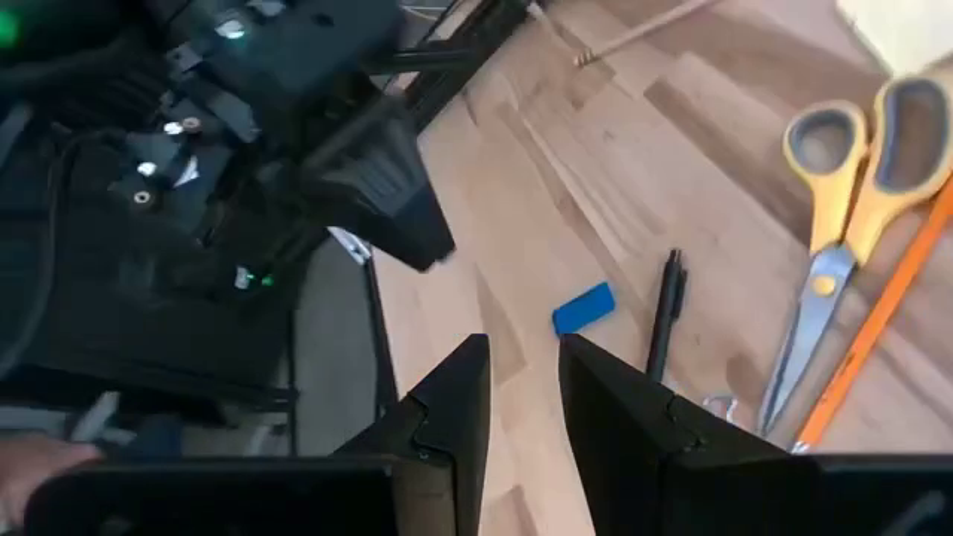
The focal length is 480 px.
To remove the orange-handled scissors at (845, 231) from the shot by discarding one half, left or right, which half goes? Right.
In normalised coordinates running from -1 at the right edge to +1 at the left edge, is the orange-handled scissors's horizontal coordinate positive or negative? Negative.
